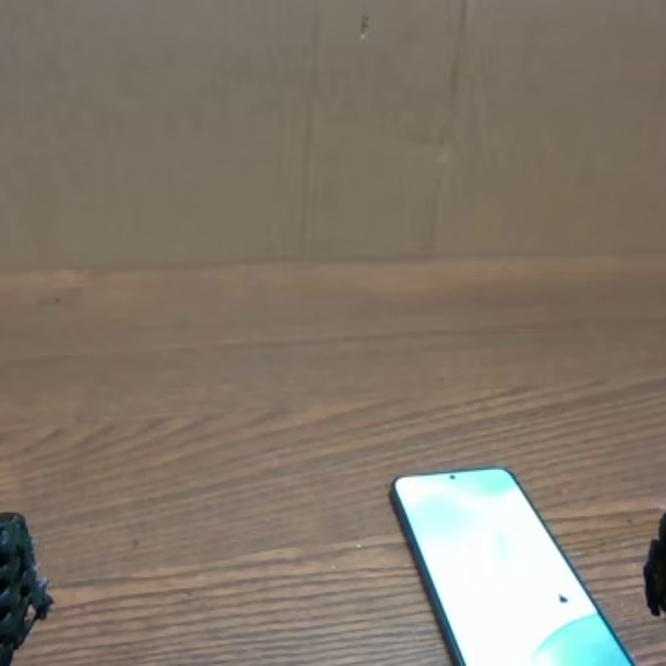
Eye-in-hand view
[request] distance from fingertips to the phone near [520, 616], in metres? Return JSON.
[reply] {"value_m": 0.223}
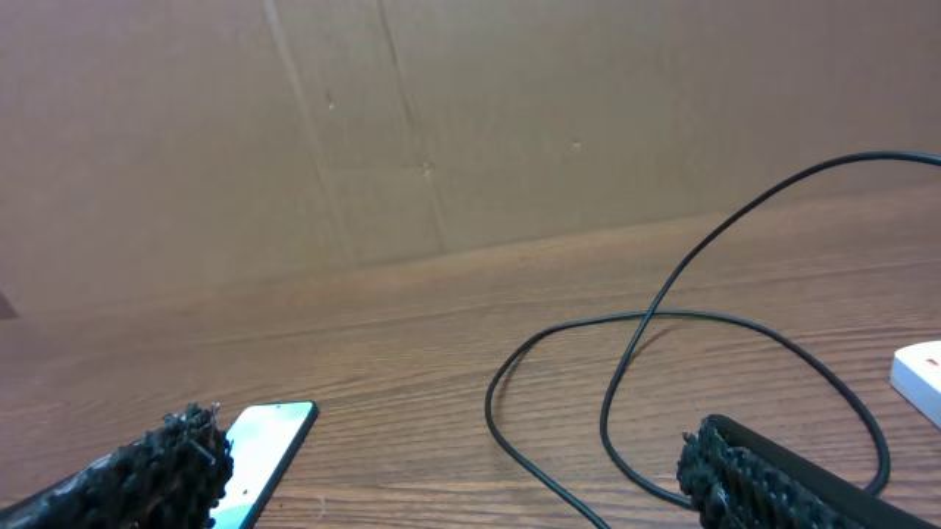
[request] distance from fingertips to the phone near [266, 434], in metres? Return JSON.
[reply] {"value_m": 0.352}
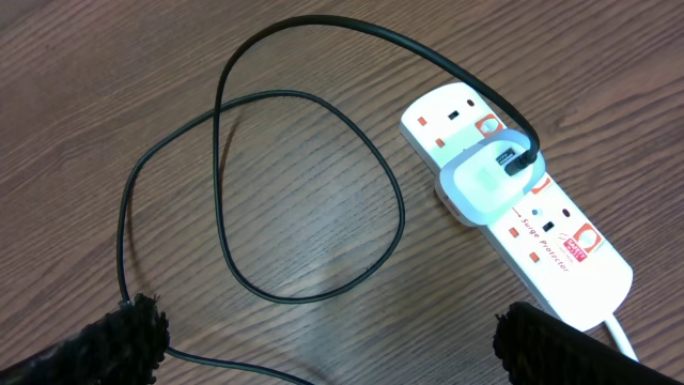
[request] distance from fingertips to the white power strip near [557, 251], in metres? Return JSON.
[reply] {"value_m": 0.219}
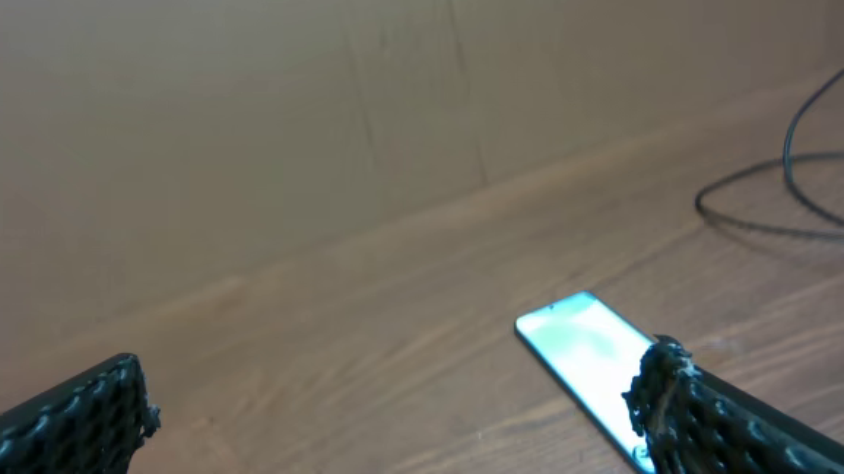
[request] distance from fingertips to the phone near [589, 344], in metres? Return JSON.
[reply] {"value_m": 0.319}
